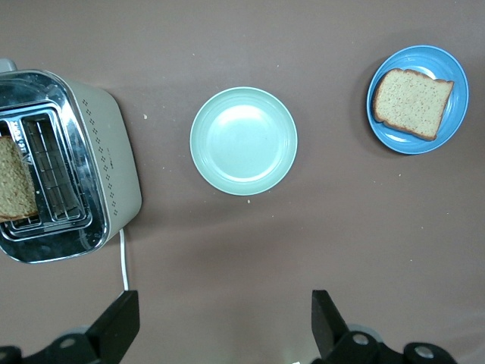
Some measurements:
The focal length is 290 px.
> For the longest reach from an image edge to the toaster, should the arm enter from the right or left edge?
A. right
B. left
A. right
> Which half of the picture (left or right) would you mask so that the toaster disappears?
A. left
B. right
A. left
